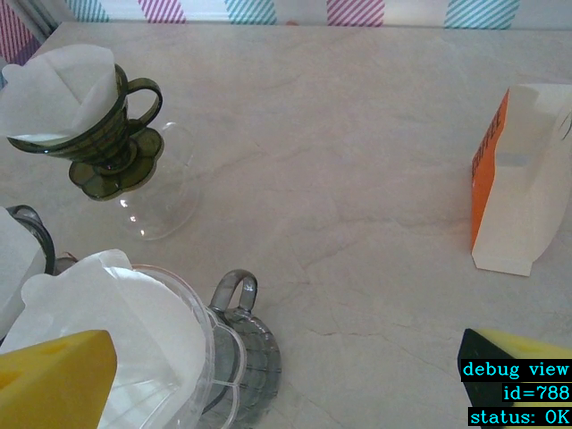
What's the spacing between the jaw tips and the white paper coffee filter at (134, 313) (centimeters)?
14.3 centimetres

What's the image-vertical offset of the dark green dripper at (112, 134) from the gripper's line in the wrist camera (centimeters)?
Up: 0.5 centimetres

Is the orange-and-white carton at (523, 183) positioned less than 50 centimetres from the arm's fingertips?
Yep

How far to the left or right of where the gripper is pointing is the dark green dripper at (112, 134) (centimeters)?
Left: 14.4 centimetres

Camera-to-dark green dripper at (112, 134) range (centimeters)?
29.1 centimetres

